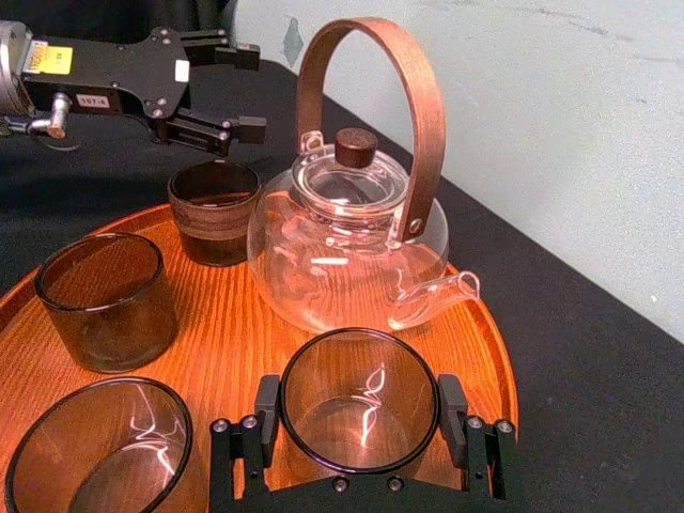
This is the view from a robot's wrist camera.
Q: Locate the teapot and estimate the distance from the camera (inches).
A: <342, 246>, 9.9 inches
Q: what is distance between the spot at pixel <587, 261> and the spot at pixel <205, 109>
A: Just about 19.9 inches.
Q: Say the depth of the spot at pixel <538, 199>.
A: The spot at pixel <538, 199> sits about 15.5 inches away.
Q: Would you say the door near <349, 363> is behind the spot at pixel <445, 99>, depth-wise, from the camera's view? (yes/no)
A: This image doesn't seem to have a door in it.
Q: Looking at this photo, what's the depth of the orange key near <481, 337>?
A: I can't answer that: there isn't an orange key in the photo.
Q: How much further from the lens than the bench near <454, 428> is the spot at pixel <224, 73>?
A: The camera can't see the bench from here.
